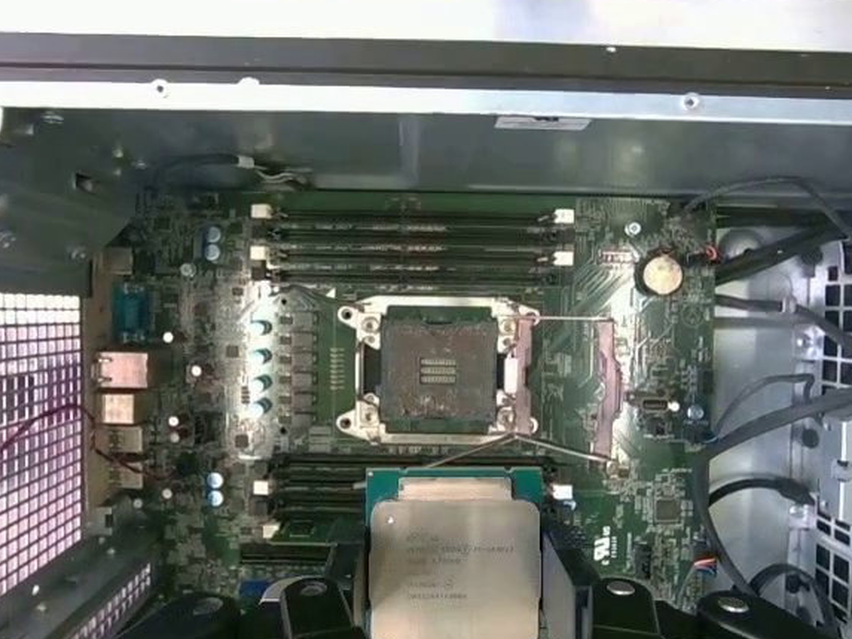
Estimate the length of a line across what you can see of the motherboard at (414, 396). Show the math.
Physical span ≈ 30.5 cm
Opposite edges: (98, 393), (708, 400)
Apparent span = √((708 - 98)² + (400 - 393)²) = 610 px
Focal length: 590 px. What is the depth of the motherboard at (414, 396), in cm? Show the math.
Depth = focal length · physical span / apparent span = 590 · 30.5 / 610 = 29.5 cm
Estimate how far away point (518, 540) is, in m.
0.143
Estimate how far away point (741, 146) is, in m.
0.193
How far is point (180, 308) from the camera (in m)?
0.302
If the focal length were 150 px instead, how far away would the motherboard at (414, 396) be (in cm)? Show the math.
Depth = focal length · physical span / apparent span = 150 · 30.5 / 610 = 7.5 cm
